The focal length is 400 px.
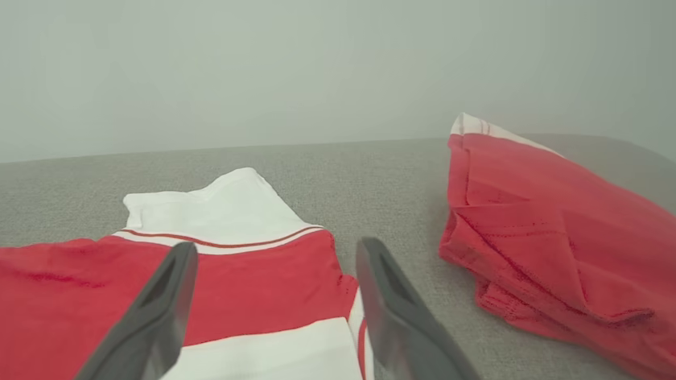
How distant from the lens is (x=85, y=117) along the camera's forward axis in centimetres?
60.8

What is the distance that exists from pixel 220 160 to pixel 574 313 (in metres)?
0.34

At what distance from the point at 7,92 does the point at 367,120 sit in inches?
23.11

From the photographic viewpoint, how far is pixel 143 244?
26.7 centimetres

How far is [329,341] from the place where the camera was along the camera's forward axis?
0.21 metres

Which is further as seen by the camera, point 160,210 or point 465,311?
point 160,210

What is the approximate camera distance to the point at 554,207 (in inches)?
9.18

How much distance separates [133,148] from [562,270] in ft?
2.08

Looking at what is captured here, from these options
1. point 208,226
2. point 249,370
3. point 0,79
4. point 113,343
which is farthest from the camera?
point 0,79

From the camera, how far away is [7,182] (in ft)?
1.32

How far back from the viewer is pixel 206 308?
0.22 meters

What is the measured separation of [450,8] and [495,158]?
38.3 centimetres

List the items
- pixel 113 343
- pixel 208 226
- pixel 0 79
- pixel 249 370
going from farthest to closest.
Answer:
1. pixel 0 79
2. pixel 208 226
3. pixel 249 370
4. pixel 113 343

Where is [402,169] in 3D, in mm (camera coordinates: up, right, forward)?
(19, 59, 391)

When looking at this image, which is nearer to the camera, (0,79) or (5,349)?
(5,349)

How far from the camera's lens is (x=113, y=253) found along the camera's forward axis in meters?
0.26

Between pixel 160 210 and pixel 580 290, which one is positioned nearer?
pixel 580 290

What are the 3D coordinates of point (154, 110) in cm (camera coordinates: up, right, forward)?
(12.9, -29.4, 61.0)

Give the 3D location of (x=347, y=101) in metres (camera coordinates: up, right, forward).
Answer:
(0.134, 0.011, 0.624)

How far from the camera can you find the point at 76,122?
61.0cm

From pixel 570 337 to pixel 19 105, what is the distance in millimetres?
777

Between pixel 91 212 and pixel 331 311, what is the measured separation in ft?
0.80

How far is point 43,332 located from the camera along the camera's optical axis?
0.21 meters
